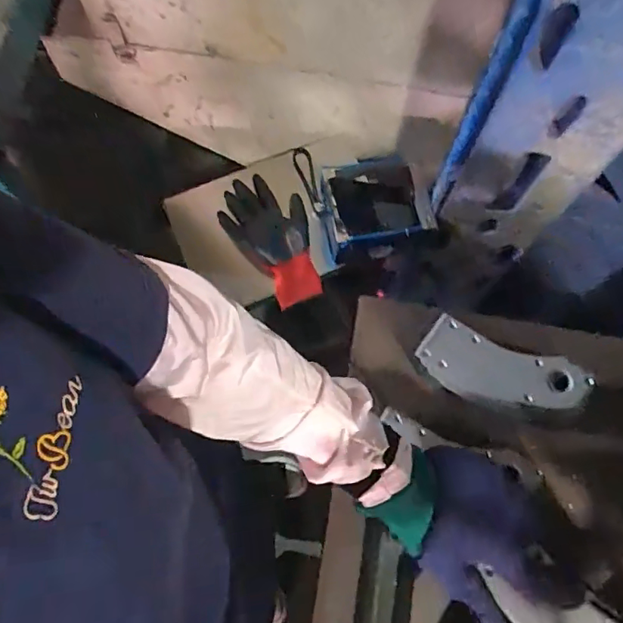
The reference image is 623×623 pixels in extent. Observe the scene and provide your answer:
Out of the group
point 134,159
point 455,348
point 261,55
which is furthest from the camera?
point 134,159

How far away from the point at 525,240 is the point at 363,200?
0.823 feet

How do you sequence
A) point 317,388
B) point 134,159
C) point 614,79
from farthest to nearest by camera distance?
point 134,159
point 614,79
point 317,388

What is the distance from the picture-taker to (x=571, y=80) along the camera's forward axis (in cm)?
48.3

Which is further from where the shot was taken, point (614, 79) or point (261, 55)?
point (261, 55)

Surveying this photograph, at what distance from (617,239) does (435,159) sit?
342 mm

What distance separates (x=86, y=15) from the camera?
0.725m

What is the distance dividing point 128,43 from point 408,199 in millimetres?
484

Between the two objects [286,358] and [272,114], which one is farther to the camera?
[272,114]

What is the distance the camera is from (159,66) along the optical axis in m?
0.794

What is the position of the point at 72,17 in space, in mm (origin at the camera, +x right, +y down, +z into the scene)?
(-343, -423, 735)

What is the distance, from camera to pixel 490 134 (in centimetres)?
57.2

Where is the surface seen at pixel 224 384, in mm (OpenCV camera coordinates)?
(-60, 50, 352)

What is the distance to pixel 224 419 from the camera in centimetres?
38.0

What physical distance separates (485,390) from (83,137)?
0.830 m

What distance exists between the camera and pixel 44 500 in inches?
7.84

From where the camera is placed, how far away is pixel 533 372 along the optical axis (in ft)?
1.845

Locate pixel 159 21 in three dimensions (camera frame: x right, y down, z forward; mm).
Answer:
(-212, -406, 717)

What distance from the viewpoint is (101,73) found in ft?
2.724

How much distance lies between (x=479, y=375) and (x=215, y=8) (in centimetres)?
58.2

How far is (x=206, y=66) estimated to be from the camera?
783 mm

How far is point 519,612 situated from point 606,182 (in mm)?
620

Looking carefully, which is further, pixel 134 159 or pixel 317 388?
pixel 134 159
